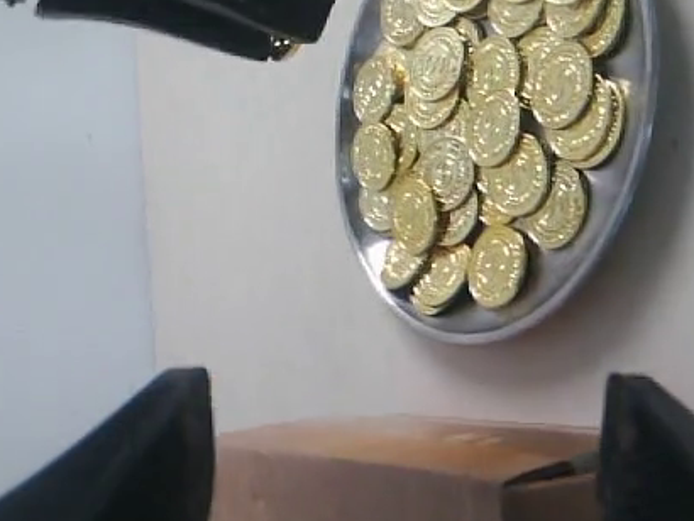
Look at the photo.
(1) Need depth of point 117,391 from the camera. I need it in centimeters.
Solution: 67.9 centimetres
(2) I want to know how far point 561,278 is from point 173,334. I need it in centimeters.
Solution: 41.7 centimetres
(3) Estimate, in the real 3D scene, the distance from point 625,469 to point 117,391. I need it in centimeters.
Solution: 61.6 centimetres
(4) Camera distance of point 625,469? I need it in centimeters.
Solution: 10.7 centimetres
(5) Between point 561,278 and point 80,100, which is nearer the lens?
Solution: point 561,278
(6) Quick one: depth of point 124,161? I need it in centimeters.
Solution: 73.1 centimetres
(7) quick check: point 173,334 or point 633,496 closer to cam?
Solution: point 633,496
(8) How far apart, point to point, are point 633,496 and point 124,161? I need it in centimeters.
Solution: 67.6 centimetres
